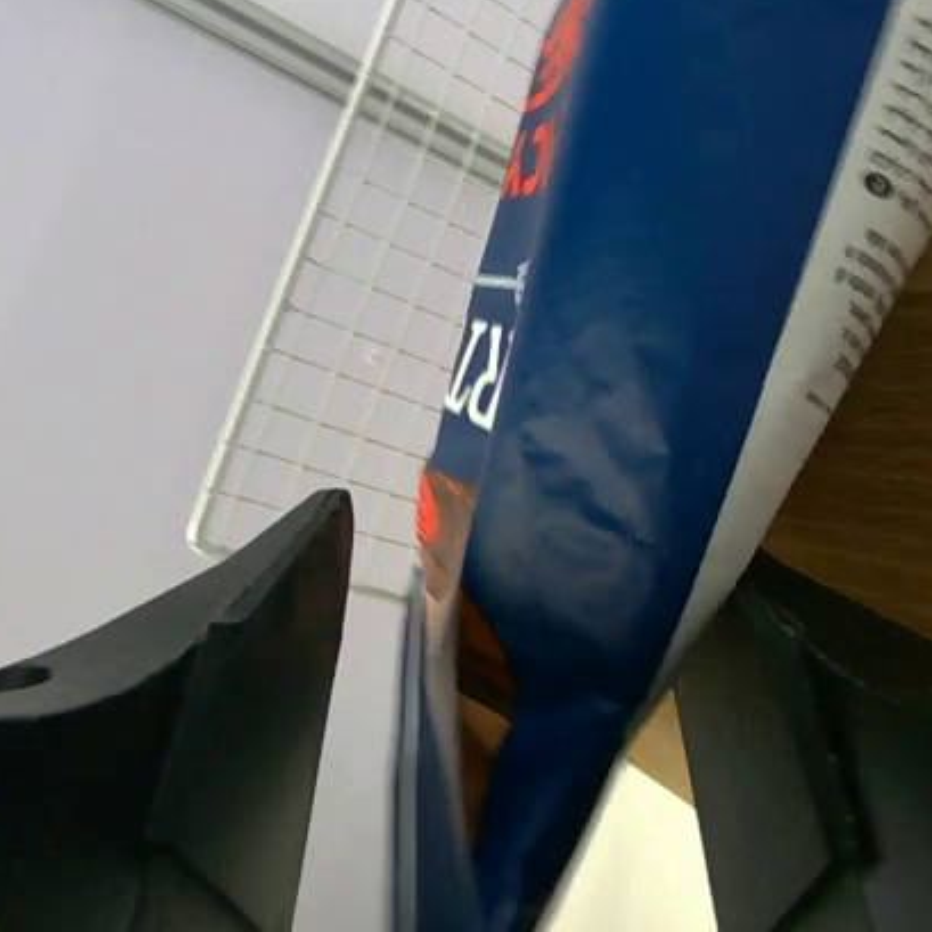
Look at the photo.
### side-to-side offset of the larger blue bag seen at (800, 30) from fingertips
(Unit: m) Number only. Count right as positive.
+0.031

